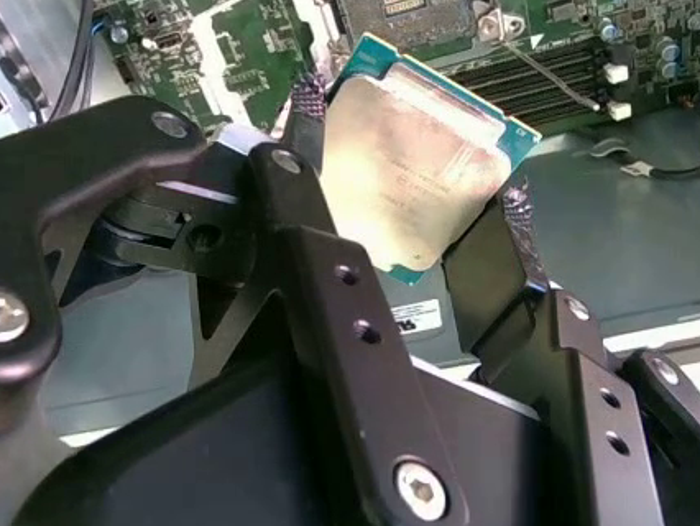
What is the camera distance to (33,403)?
2.63 inches

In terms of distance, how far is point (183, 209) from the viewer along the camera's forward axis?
10.3cm

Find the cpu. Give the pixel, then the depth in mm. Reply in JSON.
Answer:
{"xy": [411, 171], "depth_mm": 141}

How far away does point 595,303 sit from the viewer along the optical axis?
0.245m

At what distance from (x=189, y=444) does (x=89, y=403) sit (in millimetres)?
236

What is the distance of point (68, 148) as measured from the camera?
87 mm

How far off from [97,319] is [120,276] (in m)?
0.242

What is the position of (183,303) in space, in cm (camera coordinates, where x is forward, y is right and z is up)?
(31.7, -8.0, -1.9)

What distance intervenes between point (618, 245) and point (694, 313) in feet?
0.151

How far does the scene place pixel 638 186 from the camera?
0.290m

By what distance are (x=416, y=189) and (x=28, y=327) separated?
0.094 meters

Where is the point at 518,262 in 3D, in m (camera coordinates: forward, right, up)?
(0.129, 0.033, 0.000)

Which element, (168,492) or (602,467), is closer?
(168,492)

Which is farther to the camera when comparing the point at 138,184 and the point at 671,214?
the point at 671,214

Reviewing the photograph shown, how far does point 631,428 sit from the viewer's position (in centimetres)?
8.9

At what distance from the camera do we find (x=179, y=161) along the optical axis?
0.099 meters

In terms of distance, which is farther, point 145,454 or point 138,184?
point 138,184

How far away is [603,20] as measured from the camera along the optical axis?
292 millimetres
